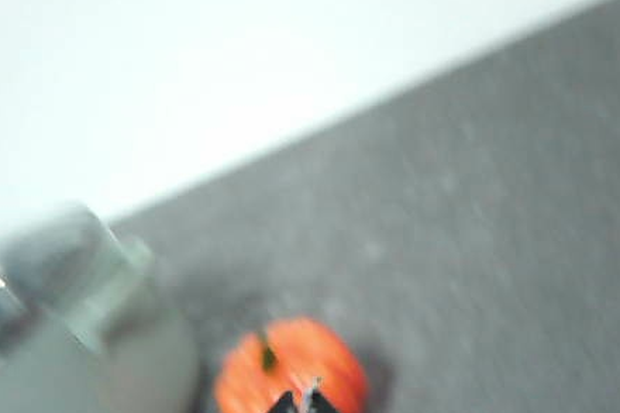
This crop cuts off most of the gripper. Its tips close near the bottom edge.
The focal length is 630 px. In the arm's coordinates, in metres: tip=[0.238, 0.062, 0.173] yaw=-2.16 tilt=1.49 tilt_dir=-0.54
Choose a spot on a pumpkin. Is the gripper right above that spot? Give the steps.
Pumpkin: pixel (290, 371)
Spot straight below the gripper: below the picture
Offset right in the picture ≈ -0.051 m
Offset up in the picture ≈ 0.169 m
Picture right, in the arm's axes = (cos(yaw), sin(yaw)) = (cos(-2.16), sin(-2.16)) = (-0.556, -0.831)
Picture up, in the arm's axes = (-sin(yaw), cos(yaw)) = (0.831, -0.556)
Move = offset right * picture right + offset up * picture up = -0.051 * (-0.556, -0.831) + 0.169 * (0.831, -0.556) = (0.169, -0.052) m
New position = tip + move = (0.238, 0.062) + (0.169, -0.052) = (0.407, 0.010) m
Distance to move = sqrt(0.169^2 + (-0.052)^2) = 0.177 m
Lined up (within 0.02 m)? 0.177 >= 0.02, so no
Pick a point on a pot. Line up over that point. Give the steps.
Pot: pixel (24, 385)
Spot straight below the gripper: below the picture
Offset right in the picture ≈ -0.175 m
Offset up in the picture ≈ 0.161 m
Picture right, in the arm's axes = (cos(yaw), sin(yaw)) = (cos(-2.16), sin(-2.16)) = (-0.556, -0.831)
Picture up, in the arm's axes = (-sin(yaw), cos(yaw)) = (0.831, -0.556)
Move = offset right * picture right + offset up * picture up = -0.175 * (-0.556, -0.831) + 0.161 * (0.831, -0.556) = (0.231, 0.056) m
New position = tip + move = (0.238, 0.062) + (0.231, 0.056) = (0.469, 0.118) m
Distance to move = sqrt(0.231^2 + 0.056^2) = 0.238 m
Lined up before the move (within 0.02 m)? 0.238 >= 0.02, so no
